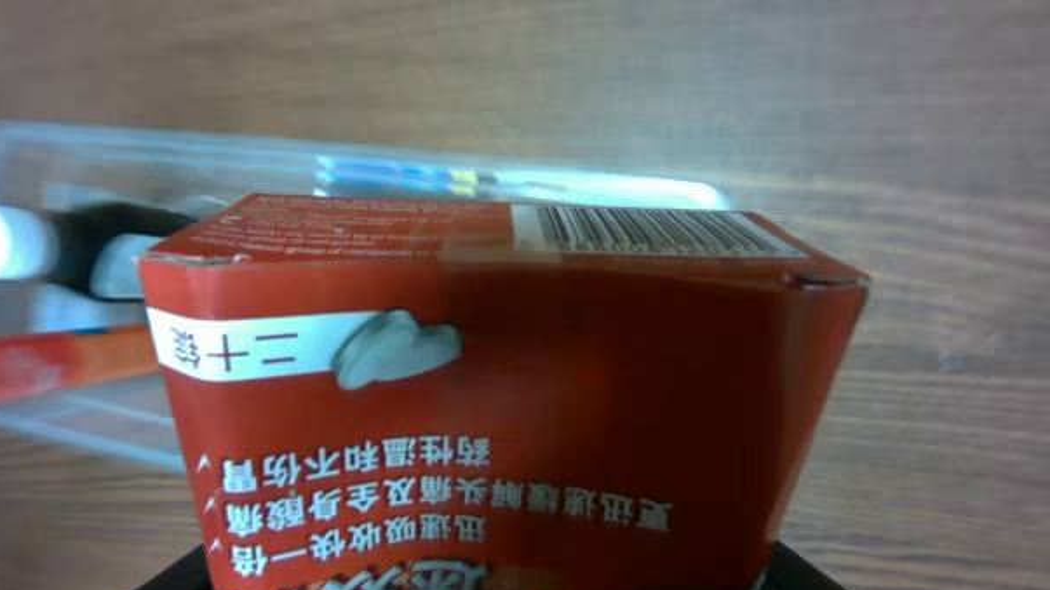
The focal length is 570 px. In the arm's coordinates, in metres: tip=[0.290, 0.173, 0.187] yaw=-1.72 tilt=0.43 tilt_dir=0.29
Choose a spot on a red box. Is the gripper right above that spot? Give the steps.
Red box: pixel (493, 418)
Spot straight below the gripper: (486, 518)
Offset right in the image ≈ 0.007 m
Offset up in the image ≈ 0.025 m
Image right, in the arm's axes = (cos(yaw), sin(yaw)) = (cos(-1.72), sin(-1.72)) = (-0.149, -0.989)
Image up, in the arm's axes = (-sin(yaw), cos(yaw)) = (0.989, -0.149)
Move = offset right * image right + offset up * image up = 0.007 * (-0.149, -0.989) + 0.025 * (0.989, -0.149) = (0.024, -0.011) m
Target = tip + move = (0.290, 0.173) + (0.024, -0.011) = (0.314, 0.162) m
Distance to move = sqrt(0.024^2 + (-0.011)^2) = 0.026 m
Lined up (within 0.02 m)? 0.026 >= 0.02, so no
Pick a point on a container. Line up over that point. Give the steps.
Container: pixel (40, 157)
Spot straight below the gripper: (486, 518)
Offset right in the image ≈ -0.332 m
Offset up in the image ≈ 0.120 m
Image right, in the arm's axes = (cos(yaw), sin(yaw)) = (cos(-1.72), sin(-1.72)) = (-0.149, -0.989)
Image up, in the arm's axes = (-sin(yaw), cos(yaw)) = (0.989, -0.149)
Move = offset right * image right + offset up * image up = -0.332 * (-0.149, -0.989) + 0.120 * (0.989, -0.149) = (0.168, 0.310) m
Target = tip + move = (0.290, 0.173) + (0.168, 0.310) = (0.458, 0.483) m
Distance to move = sqrt(0.168^2 + 0.310^2) = 0.353 m
Lined up already (within 0.02 m)? 0.353 >= 0.02, so no
